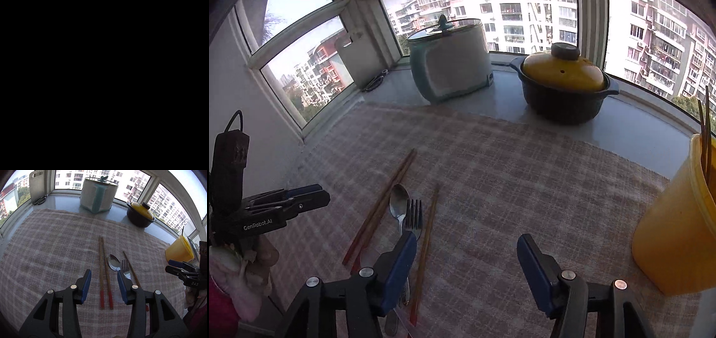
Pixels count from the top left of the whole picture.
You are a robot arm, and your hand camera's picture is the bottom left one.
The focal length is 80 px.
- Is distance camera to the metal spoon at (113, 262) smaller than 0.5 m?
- Yes
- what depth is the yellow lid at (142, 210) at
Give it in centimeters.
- It's roughly 31.4 cm from the lens.
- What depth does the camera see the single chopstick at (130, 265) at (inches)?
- 9.3 in.
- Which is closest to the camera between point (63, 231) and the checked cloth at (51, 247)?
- The checked cloth at (51, 247) sits closer.
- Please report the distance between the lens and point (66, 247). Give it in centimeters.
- Point (66, 247) sits about 21.2 cm away.
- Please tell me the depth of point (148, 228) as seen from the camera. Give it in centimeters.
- Roughly 41.9 cm.
